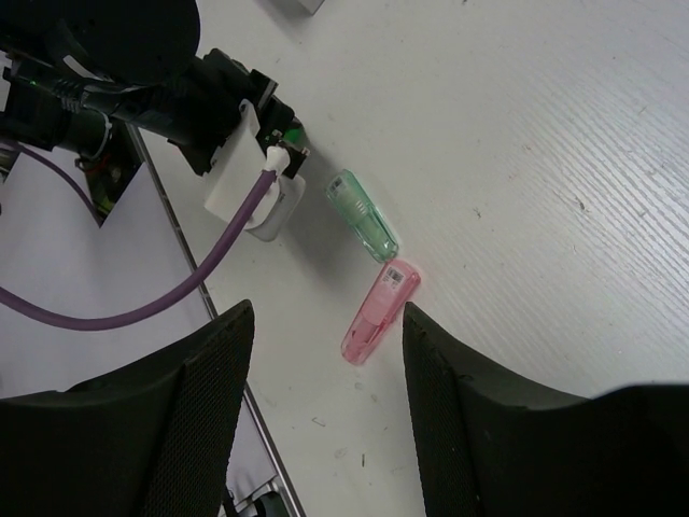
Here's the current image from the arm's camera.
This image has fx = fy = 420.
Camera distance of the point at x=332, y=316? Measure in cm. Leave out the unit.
33.9
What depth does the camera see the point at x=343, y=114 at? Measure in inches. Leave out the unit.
14.1
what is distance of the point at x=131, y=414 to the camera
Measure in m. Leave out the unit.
0.065
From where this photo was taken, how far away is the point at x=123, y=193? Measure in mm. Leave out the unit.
547
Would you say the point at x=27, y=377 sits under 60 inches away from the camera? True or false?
True
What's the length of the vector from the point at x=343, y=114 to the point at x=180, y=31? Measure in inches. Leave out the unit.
7.5
